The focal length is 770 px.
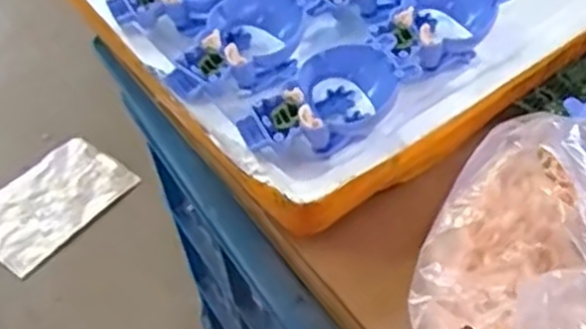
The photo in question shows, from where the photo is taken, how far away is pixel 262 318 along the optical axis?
2.081ft

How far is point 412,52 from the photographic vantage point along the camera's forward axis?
464 mm

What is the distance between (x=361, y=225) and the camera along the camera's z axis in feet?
1.470

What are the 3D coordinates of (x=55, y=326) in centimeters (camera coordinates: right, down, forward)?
(-27.6, 19.0, 94.2)

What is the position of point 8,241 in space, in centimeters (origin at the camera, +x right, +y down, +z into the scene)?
(-36.1, 9.8, 103.1)

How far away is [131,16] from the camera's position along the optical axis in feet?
1.676

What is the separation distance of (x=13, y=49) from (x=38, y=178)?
29.9 centimetres

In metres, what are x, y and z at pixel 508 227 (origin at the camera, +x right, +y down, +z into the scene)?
(0.118, 0.035, 0.412)

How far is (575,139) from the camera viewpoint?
356 mm

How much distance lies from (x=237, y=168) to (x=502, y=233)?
15.2 cm

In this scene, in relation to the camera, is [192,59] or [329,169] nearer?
[329,169]

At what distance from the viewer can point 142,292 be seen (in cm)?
95.5

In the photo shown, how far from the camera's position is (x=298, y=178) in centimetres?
42.8

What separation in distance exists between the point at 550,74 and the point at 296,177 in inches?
7.55

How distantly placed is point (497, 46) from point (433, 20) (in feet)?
0.154

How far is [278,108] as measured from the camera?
0.437m

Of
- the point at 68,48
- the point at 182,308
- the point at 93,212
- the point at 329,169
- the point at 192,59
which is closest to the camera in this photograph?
the point at 329,169

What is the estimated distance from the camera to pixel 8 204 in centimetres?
108.1

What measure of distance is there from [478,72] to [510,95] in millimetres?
26

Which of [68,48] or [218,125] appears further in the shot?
[68,48]

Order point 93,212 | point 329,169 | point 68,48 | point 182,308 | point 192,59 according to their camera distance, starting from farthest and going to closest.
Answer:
point 68,48
point 93,212
point 182,308
point 192,59
point 329,169

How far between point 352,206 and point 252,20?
0.479ft
